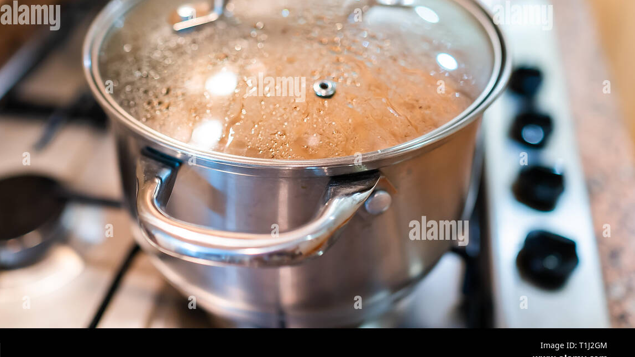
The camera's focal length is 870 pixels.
Question: Could you figure out which of the pot's left handle seen at <244, 241> and the stove control panel is farther away? Use a full sentence.
Answer: Given the pot's left handle seen at <244, 241> and the stove control panel, the farther one from the lens is the stove control panel.

Question: What is the true 3D distance from the pot's left handle seen at <244, 241> to the stainless steel pot seen at <294, 203>? Use a full sentence.
Answer: The distance separating the pot's left handle seen at <244, 241> and the stainless steel pot seen at <294, 203> is roughly 46 mm.

